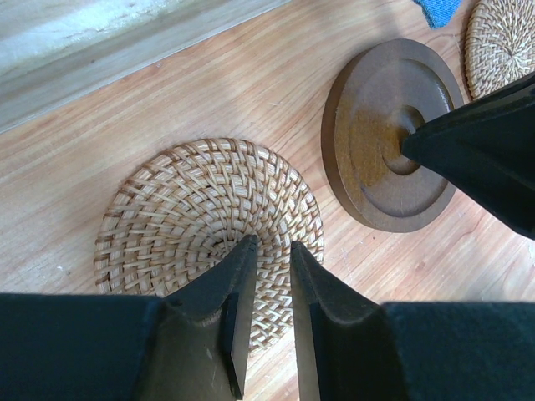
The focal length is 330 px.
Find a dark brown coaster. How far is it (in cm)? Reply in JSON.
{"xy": [396, 87], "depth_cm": 18.2}
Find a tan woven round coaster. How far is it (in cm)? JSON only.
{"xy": [500, 35], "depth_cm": 22.6}
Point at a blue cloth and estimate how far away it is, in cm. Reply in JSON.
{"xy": [439, 12], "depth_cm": 9.7}
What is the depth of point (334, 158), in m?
0.169
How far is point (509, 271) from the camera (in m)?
0.272
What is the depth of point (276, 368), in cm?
17.3
